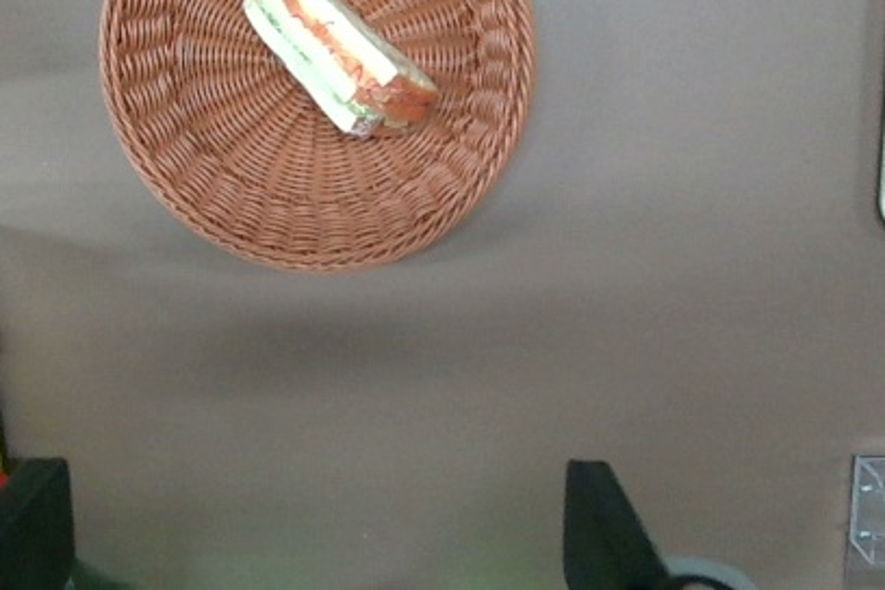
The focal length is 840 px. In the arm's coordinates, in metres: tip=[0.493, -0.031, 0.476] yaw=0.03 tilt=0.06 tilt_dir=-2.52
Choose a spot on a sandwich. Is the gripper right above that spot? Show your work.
Sandwich: pixel (335, 48)
Where the gripper would land: (401, 147)
Error right in the picture ≈ -0.037 m
Error up in the picture ≈ 0.074 m
Picture right, in the arm's axes = (cos(yaw), sin(yaw)) = (cos(0.03), sin(0.03)) = (1.000, 0.030)
Picture up, in the arm's axes = (-sin(yaw), cos(yaw)) = (-0.030, 1.000)
Move = error right · picture right + error up · picture up = -0.037 · (1.000, 0.030) + 0.074 · (-0.030, 1.000) = (-0.039, 0.073) m
New position = tip + move = (0.493, -0.031) + (-0.039, 0.073) = (0.454, 0.042) m
Length of the move = √((-0.039)² + 0.073²) = 0.083 m
Lined up (within 0.02 m)? 0.083 ≥ 0.02, so no
